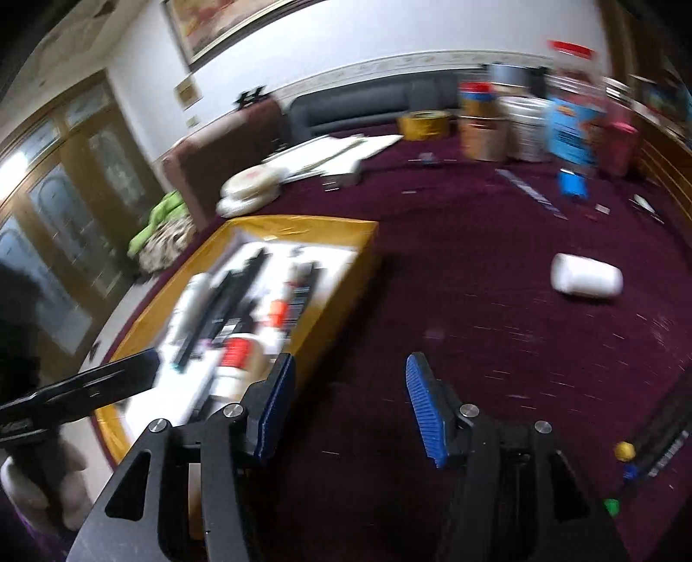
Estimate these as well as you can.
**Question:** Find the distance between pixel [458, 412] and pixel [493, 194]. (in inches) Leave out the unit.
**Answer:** 12.4

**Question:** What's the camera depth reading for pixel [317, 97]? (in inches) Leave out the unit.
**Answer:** 52.2

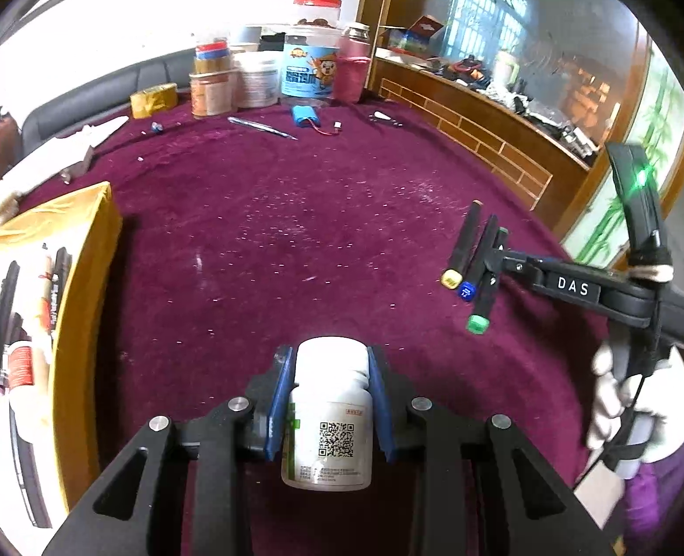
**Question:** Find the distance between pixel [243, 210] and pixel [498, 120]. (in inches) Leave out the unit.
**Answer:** 37.2

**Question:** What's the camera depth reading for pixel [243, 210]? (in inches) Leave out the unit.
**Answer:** 8.5

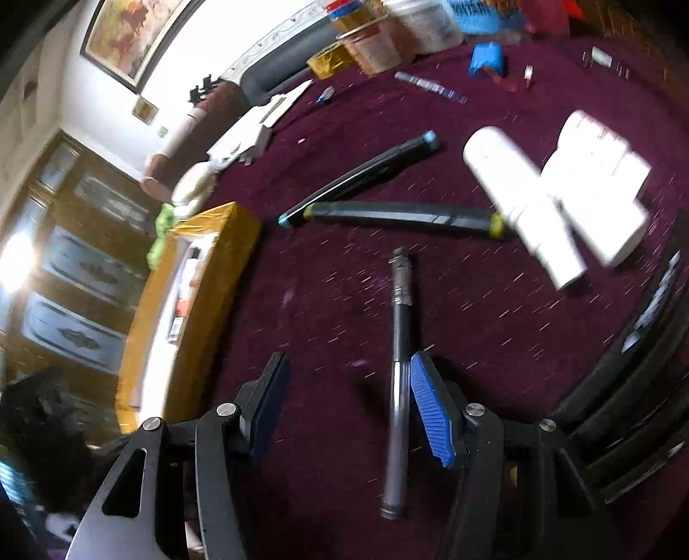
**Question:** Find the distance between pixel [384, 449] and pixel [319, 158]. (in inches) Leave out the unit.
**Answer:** 10.5

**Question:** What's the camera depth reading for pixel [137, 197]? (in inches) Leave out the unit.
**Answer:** 91.4

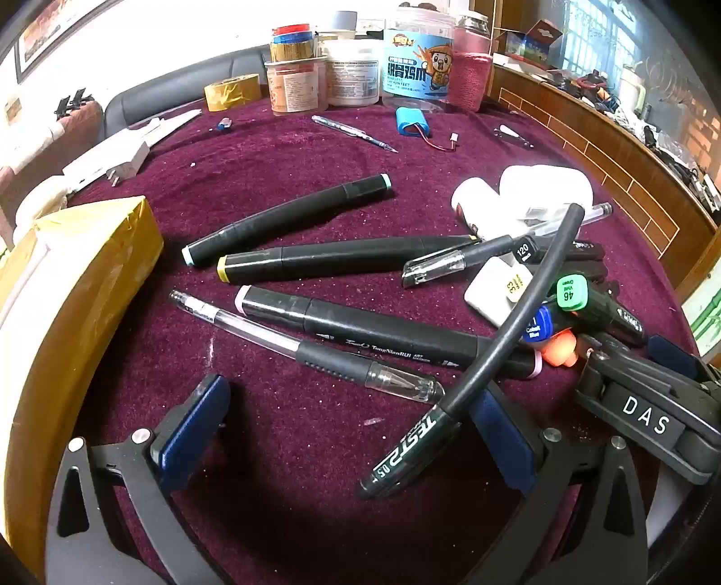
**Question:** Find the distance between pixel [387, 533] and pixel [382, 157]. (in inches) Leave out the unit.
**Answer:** 10.5

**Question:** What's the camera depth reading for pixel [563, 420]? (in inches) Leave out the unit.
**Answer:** 3.8

